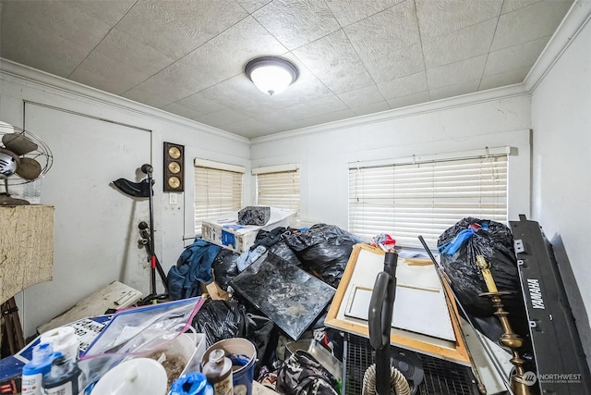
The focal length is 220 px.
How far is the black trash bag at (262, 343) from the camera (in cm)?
151.0
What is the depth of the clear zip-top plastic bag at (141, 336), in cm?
70.6
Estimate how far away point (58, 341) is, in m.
0.53
